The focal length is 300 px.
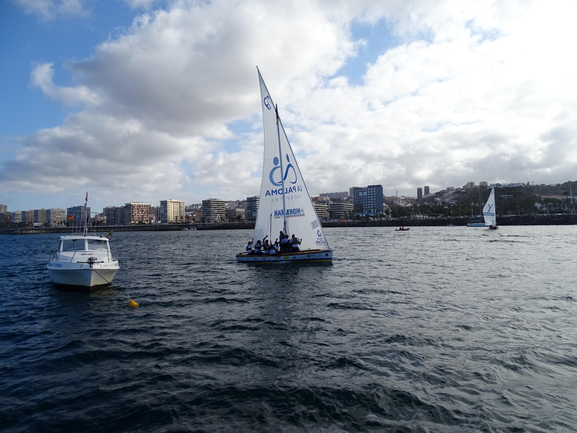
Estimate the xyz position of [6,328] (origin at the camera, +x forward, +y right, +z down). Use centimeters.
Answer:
(1255, -1183, 470)

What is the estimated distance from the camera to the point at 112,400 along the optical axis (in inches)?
273

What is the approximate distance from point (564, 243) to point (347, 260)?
3753cm

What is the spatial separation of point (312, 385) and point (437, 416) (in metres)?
2.73

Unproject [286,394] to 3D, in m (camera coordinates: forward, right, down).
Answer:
(6.98, -0.06, 4.13)

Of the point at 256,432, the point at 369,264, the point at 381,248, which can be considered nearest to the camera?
the point at 256,432

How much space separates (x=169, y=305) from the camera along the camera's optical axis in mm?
15258

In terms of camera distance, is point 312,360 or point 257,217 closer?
point 312,360

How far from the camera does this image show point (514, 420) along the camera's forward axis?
5.91 metres

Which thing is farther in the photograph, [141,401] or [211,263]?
[211,263]

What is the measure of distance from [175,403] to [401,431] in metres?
4.79

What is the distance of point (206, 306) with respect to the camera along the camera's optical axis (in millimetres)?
14812

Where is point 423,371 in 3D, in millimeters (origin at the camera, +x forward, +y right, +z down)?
(7840, 3524, 4050)

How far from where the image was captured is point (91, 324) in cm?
1254

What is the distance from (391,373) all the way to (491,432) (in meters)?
2.42

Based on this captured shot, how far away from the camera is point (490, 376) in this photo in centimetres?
756

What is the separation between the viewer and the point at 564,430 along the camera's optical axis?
5.60 meters

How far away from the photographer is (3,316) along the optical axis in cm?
1436

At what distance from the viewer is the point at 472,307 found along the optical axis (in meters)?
13.4

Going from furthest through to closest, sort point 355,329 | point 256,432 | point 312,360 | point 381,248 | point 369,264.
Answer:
point 381,248 > point 369,264 > point 355,329 > point 312,360 > point 256,432

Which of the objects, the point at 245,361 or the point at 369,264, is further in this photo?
the point at 369,264

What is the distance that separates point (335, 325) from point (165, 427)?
23.0 ft

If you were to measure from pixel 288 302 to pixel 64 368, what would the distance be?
9216mm
